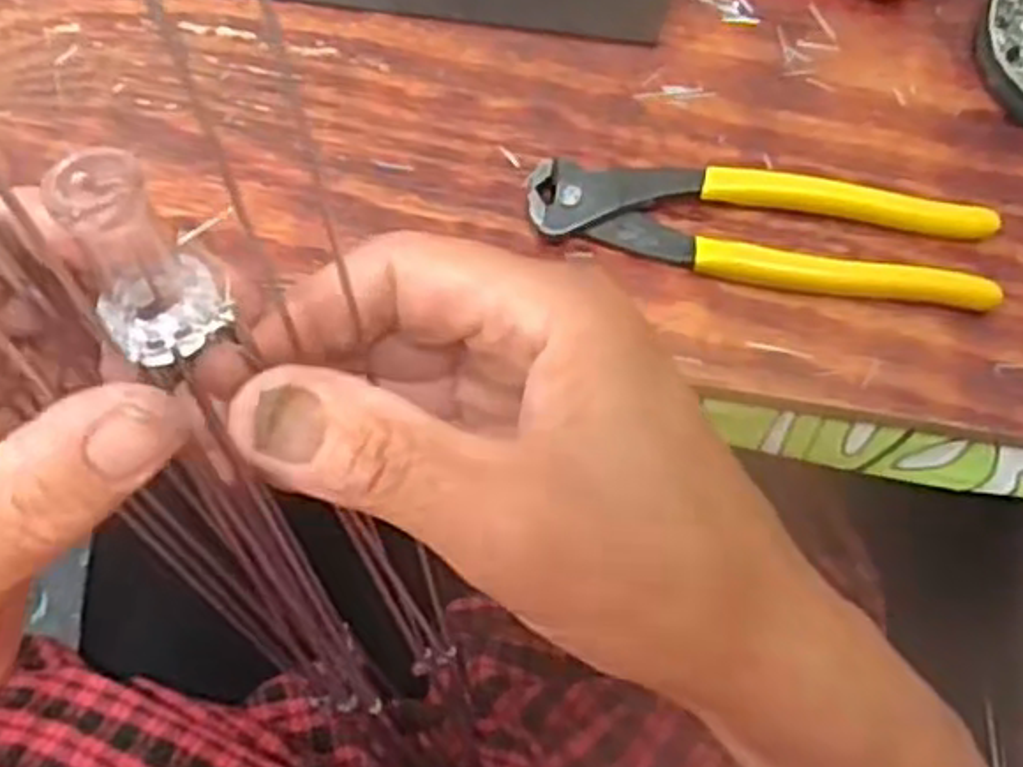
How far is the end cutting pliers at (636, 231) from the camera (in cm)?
40.0
